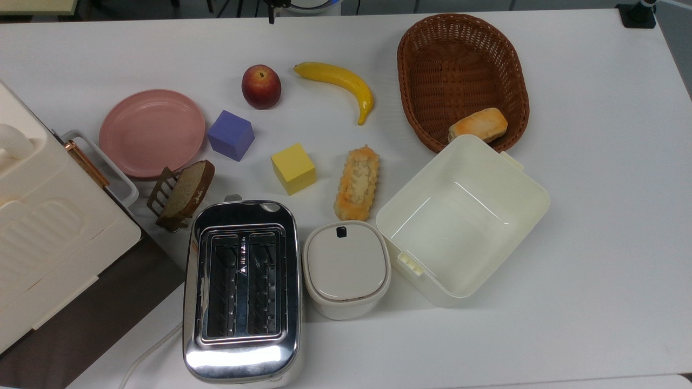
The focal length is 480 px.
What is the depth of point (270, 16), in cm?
72.8
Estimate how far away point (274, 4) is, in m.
0.701
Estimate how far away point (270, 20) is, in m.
0.737
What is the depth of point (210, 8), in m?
0.733
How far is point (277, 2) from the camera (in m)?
0.704
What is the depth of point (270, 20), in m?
0.737
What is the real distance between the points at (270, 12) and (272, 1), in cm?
2.5
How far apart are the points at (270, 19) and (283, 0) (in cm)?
5.2
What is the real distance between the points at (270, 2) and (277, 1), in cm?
1.1
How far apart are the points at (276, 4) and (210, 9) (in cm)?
10.8
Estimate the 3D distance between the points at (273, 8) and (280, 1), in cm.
2.0
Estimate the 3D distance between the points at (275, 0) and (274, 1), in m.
0.002
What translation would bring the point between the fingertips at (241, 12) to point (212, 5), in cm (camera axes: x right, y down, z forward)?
-4.2, -0.6, -1.2
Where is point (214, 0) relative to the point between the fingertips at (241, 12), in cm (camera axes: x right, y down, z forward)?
-4.0, -1.6, -0.9
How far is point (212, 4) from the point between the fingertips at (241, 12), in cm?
4.4
